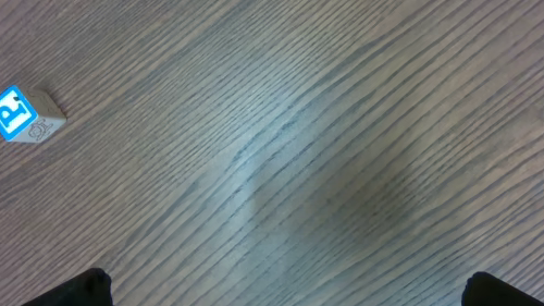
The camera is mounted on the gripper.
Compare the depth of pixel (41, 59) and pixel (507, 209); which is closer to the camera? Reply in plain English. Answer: Pixel (507, 209) is closest.
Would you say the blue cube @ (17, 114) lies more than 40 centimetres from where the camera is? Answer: No
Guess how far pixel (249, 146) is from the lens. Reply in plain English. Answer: I'd estimate 27.2 centimetres.
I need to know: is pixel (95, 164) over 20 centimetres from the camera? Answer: Yes
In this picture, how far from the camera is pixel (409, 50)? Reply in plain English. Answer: Its depth is about 25.7 centimetres.
